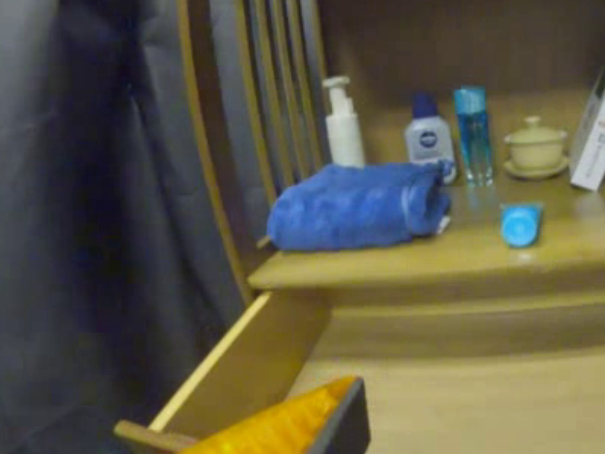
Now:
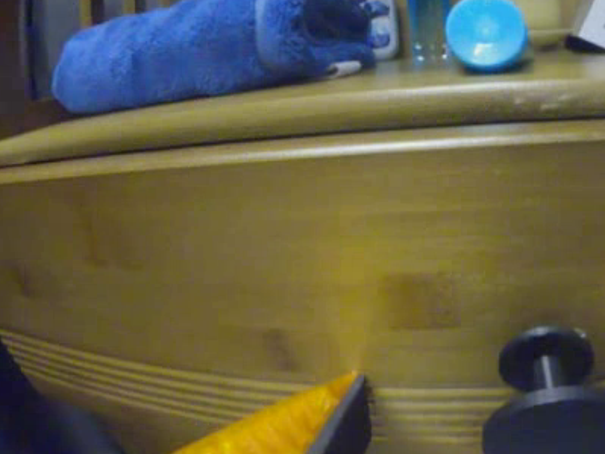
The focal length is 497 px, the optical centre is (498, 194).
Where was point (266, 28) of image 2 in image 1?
[410, 216]
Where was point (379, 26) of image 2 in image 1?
[444, 161]
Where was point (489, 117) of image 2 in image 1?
[525, 276]
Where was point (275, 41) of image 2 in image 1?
[415, 219]
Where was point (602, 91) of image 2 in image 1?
[566, 265]
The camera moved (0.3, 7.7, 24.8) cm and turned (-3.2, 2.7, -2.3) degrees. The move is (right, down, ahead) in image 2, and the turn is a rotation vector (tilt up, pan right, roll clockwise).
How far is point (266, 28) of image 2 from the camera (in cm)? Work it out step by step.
Same point in image 1: (410, 216)
Lens distortion: too large to triangulate
Depth by eye ~ 19.6 cm
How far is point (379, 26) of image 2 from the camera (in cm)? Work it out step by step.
Same point in image 1: (444, 161)
Lens distortion: too large to triangulate
Depth by eye ~ 40.0 cm
